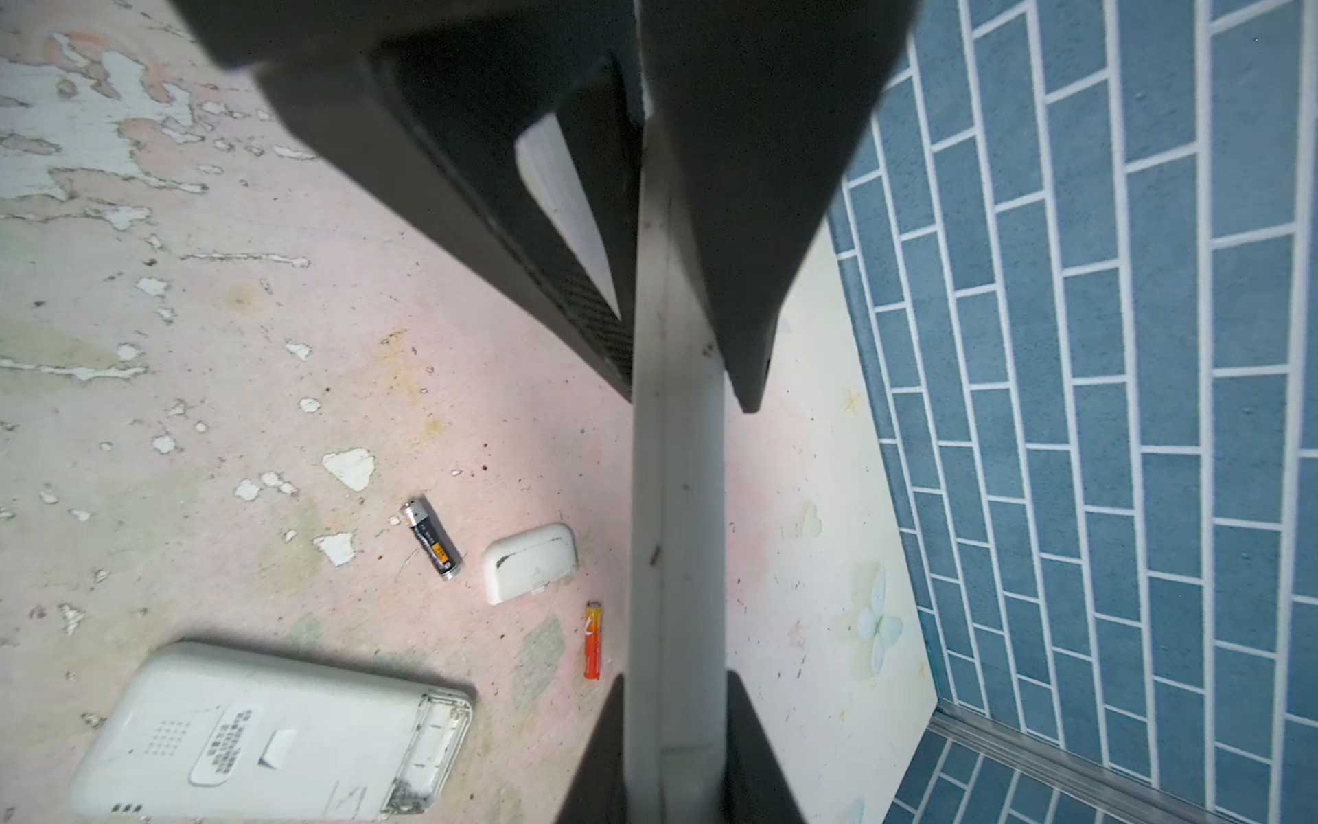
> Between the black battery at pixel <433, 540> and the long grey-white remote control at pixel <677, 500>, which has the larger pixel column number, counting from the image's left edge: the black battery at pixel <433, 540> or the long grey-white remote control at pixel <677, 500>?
the long grey-white remote control
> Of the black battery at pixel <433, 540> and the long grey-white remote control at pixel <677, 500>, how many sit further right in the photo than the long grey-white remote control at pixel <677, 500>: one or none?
none
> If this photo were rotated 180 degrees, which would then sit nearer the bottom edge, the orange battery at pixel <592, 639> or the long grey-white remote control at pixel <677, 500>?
the long grey-white remote control
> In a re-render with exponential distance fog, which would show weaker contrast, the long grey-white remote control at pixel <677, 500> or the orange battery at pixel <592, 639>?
the orange battery
